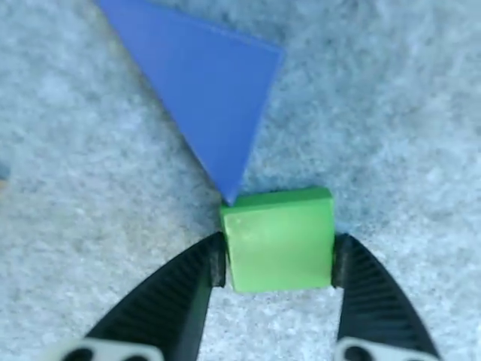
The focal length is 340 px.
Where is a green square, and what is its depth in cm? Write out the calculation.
Location: (278, 237)
Edge pixels: (227, 245), (334, 235)
Apparent span = √((334 - 227)² + (245 - 235)²) = 107 px
Physical span ≈ 3.3 cm
Depth = focal length × physical span / apparent span = 340 × 3.3 / 107 = 10.5 cm
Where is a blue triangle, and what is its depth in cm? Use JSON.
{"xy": [204, 83], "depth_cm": 9.0}
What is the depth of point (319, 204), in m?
0.101
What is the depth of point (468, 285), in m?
0.131
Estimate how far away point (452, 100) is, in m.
0.101
